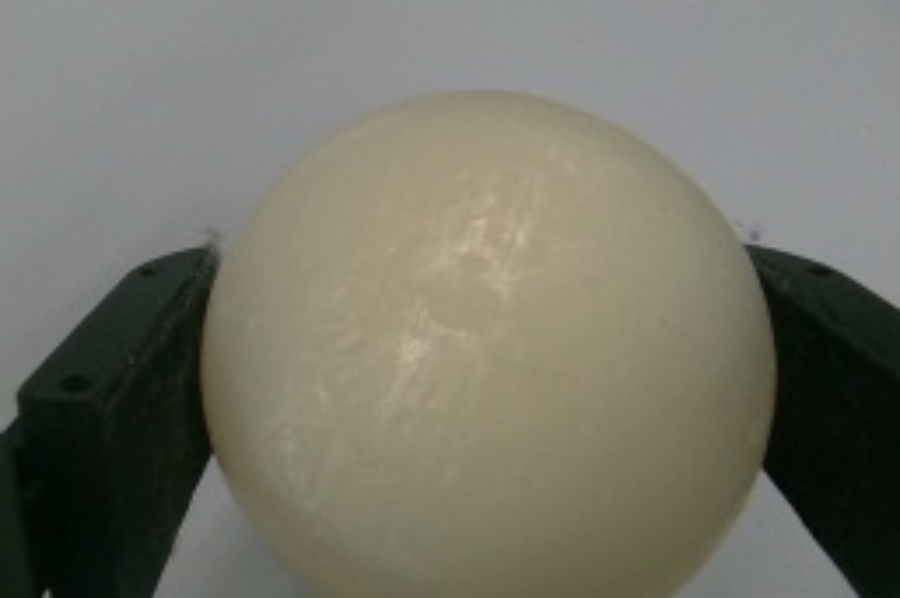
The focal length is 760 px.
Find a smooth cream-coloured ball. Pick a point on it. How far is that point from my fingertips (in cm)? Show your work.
Where the fingertips would meet: at (461, 295), depth ≈ 11.2 cm
Smooth cream-coloured ball: at (488, 351), depth ≈ 7.2 cm
Forward = object depth − fingertip depth = 7.2 − 11.2 = -4.0 cm
Right of the fingertips ≈ -0.1 cm
Down from the fingertips ≈ 0.3 cm
Total distance = √(forward² + right² + down²) = √((-4.0)² + (-0.1)² + 0.3²) = 4.0 cm
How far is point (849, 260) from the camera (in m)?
0.16
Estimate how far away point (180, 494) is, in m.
0.08
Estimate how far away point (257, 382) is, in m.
0.08
